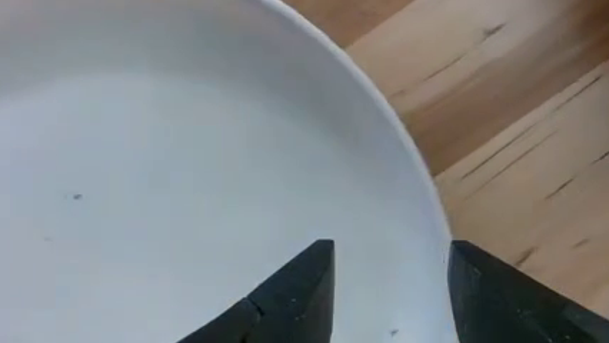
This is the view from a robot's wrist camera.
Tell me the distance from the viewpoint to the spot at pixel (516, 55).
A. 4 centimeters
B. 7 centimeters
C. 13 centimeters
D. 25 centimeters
C
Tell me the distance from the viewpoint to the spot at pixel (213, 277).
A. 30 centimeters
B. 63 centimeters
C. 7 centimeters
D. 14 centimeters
D
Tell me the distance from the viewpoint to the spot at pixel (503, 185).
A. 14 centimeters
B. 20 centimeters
A
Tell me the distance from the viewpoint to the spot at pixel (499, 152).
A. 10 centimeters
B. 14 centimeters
B
